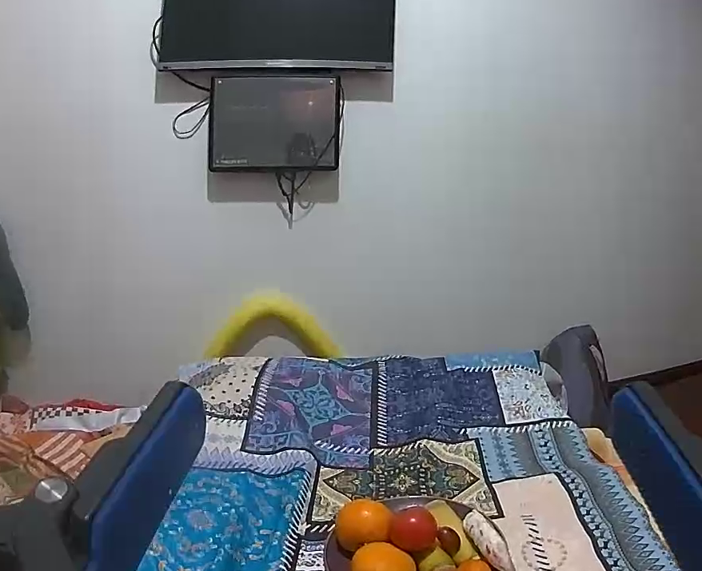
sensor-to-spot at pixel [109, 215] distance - 1.44 meters
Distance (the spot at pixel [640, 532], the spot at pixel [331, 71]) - 1.39 meters
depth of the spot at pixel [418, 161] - 1.55 meters
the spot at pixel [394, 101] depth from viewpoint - 1.49 meters
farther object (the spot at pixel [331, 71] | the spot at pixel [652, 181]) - the spot at pixel [652, 181]
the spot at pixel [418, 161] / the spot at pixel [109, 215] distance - 1.02 meters
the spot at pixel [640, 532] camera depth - 0.46 meters
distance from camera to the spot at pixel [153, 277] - 1.51 meters
